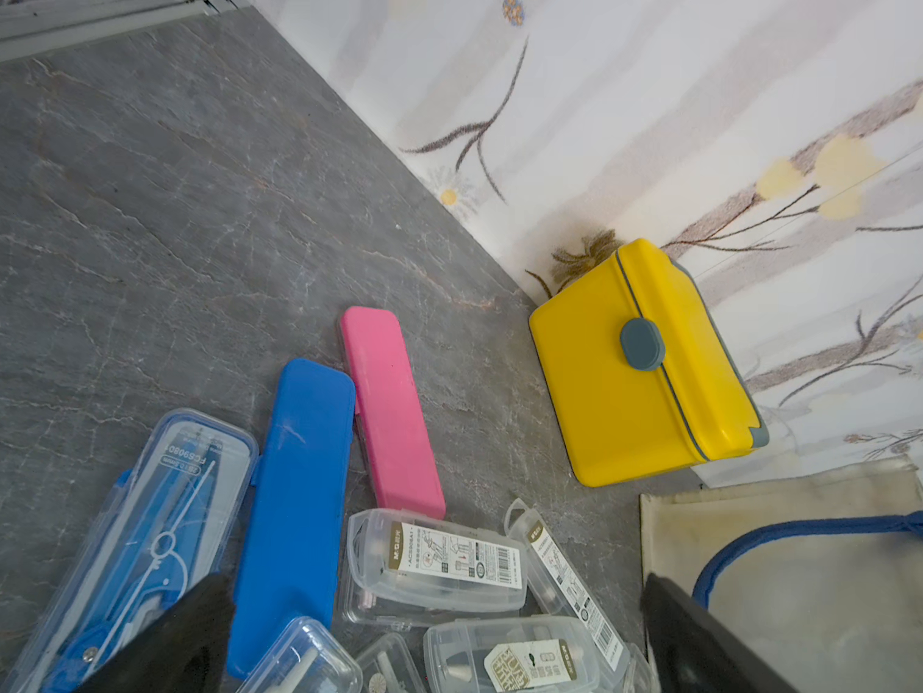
> If you faced the camera, which of your ears, left or right, would be farther from the labelled case at <156, 537>?
[A] left
[B] right
[A] left
> Pushed sideways the long way to the frame's border, which border does the blue case at <286, 581> hit, right or left?
[A] right
[B] left
[A] right
